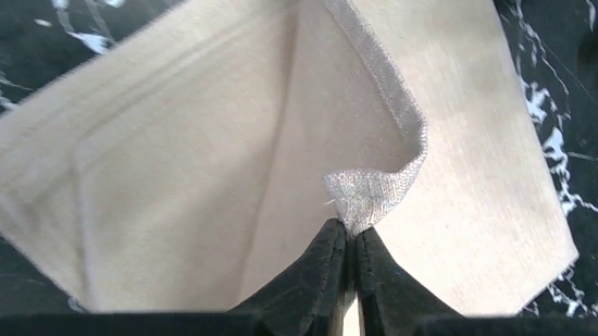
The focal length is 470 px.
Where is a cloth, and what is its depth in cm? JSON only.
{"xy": [146, 156], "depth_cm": 21.0}
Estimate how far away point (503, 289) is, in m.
0.31
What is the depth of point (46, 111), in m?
0.19
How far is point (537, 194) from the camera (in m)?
0.30
